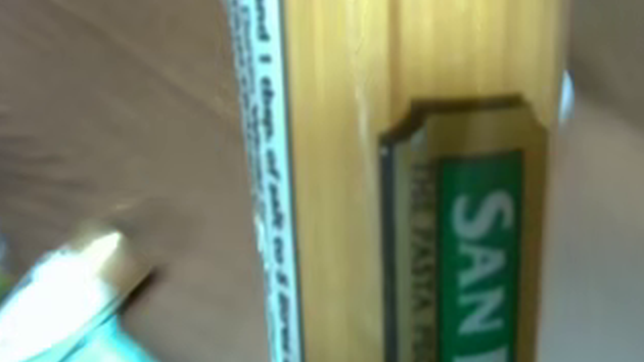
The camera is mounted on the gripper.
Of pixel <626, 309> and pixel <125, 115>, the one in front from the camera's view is pixel <626, 309>.
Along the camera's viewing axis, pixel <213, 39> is 53 cm out.
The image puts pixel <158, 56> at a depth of 53 cm.
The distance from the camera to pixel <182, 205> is 47 cm.
